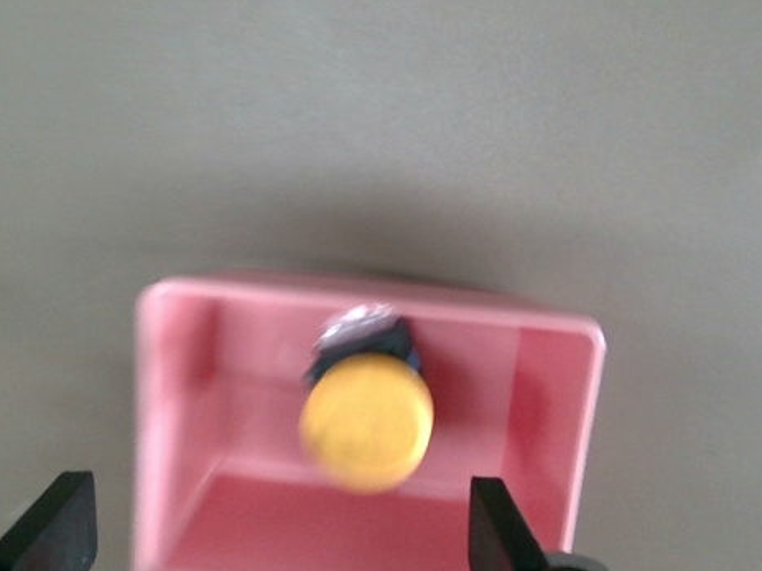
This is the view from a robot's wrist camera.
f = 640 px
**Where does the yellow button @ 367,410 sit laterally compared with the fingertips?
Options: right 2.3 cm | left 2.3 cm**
right 2.3 cm

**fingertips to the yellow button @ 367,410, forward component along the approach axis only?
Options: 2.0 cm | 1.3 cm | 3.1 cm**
3.1 cm

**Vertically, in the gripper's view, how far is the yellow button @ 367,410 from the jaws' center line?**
Up 1.1 cm

